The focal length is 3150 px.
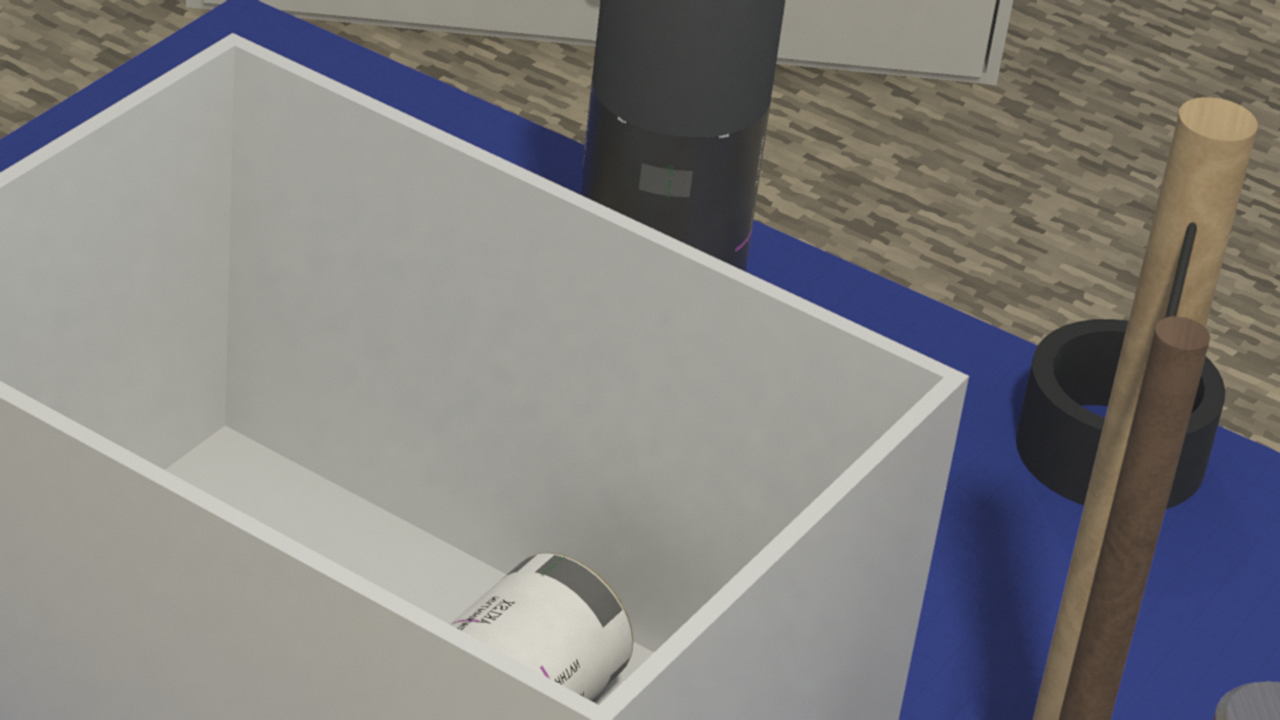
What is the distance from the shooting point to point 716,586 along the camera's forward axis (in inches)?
54.84

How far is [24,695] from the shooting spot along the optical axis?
1279 mm

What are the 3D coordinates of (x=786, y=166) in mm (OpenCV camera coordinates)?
(136, -179, 2920)

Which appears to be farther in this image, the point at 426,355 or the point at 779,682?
the point at 426,355

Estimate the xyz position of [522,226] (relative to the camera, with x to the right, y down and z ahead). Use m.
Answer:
(-0.051, -0.057, 1.356)

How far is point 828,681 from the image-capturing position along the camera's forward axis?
127.3cm

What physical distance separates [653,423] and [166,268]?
24.1 centimetres

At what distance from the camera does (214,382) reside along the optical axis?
4.956 feet

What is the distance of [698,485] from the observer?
137.0 cm

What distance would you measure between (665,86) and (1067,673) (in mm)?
365

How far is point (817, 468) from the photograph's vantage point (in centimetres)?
132.5

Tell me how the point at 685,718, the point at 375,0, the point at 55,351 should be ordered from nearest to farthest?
the point at 685,718 < the point at 55,351 < the point at 375,0

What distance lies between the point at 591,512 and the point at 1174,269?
35.2cm

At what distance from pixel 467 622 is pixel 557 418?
107 mm

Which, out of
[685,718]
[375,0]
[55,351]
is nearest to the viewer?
[685,718]

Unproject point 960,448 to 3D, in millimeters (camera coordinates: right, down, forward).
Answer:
(161, 44, 1584)

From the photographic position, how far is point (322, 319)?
4.785 ft

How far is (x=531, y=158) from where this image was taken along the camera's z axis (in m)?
1.753

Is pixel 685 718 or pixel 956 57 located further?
pixel 956 57

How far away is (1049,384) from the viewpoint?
1.553 metres

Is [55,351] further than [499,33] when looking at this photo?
No

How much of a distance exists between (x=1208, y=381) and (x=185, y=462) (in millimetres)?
505

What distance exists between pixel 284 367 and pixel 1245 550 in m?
0.475
